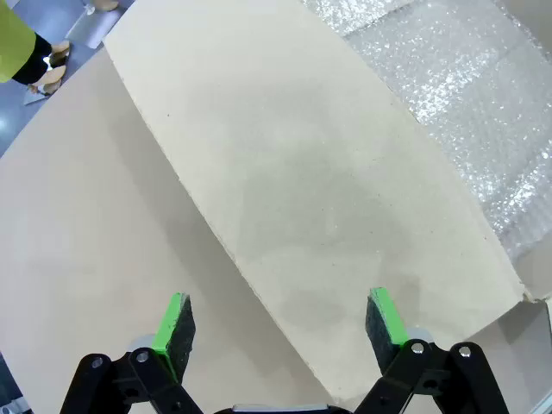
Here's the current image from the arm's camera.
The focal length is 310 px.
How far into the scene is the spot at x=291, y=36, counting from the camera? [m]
around 0.156 meters

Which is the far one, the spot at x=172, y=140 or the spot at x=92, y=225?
the spot at x=92, y=225

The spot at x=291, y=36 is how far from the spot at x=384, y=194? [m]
around 0.100 meters

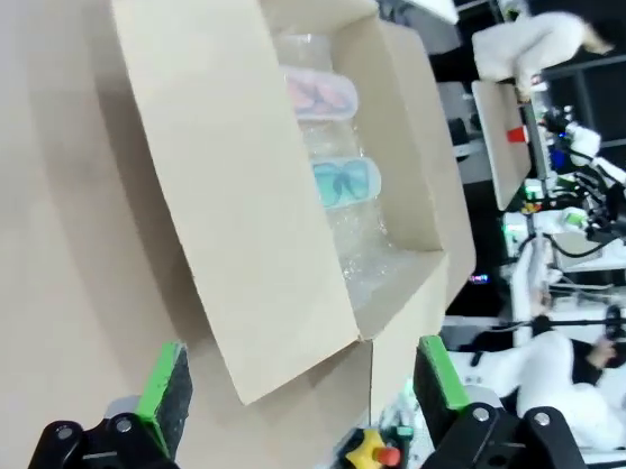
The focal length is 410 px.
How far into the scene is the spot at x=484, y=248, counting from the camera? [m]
around 2.019 meters

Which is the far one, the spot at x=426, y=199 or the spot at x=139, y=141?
the spot at x=426, y=199

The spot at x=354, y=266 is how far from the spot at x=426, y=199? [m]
around 0.148 meters

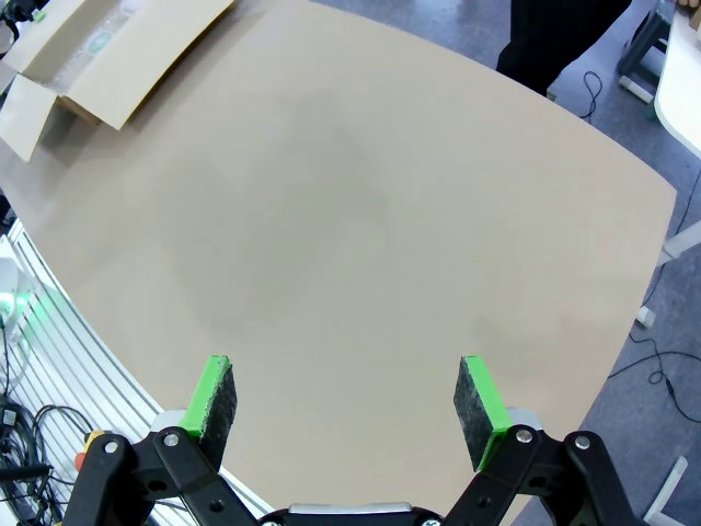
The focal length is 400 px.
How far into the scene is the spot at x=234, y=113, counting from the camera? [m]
around 0.496 meters

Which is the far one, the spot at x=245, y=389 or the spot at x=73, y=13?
the spot at x=73, y=13

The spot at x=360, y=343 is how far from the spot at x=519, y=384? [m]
around 0.172 meters

